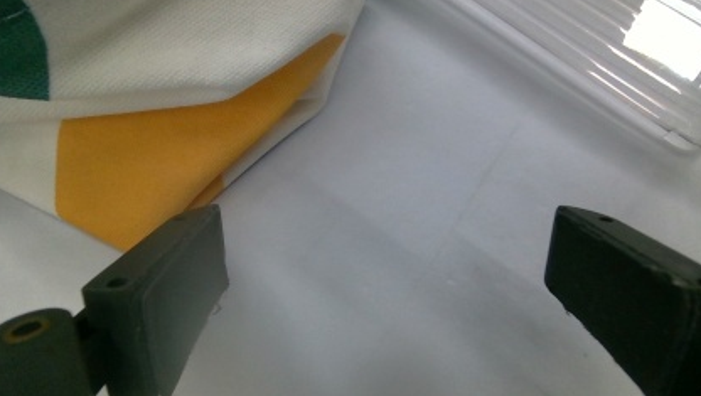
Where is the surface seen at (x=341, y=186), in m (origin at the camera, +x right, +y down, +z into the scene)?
(-0.003, -0.004, 0.139)

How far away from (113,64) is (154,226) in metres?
0.056

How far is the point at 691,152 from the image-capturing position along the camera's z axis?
0.134 meters

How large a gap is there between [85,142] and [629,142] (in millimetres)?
191

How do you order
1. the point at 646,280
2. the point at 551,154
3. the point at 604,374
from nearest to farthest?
the point at 646,280 → the point at 604,374 → the point at 551,154

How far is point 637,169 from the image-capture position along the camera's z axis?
0.439ft

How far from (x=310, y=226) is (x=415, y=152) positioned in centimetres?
4.9

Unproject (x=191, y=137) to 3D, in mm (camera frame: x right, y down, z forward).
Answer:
(-50, -19, 115)

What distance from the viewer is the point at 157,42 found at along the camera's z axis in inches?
3.36

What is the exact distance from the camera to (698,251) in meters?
0.124

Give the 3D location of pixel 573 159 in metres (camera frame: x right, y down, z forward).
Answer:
(0.084, -0.015, 0.136)

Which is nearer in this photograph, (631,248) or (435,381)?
(631,248)

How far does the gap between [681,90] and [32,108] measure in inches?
8.71

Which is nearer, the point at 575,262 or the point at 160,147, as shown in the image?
the point at 575,262

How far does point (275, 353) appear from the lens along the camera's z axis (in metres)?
0.123

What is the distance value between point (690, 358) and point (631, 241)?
2.2 cm

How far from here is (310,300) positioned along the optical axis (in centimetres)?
12.7

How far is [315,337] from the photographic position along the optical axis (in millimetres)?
123

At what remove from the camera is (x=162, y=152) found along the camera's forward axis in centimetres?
11.6

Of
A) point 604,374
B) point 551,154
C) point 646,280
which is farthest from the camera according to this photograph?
point 551,154

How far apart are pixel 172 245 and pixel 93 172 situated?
68 mm

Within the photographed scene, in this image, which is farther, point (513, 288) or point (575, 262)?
point (513, 288)

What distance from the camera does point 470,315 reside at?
0.122m
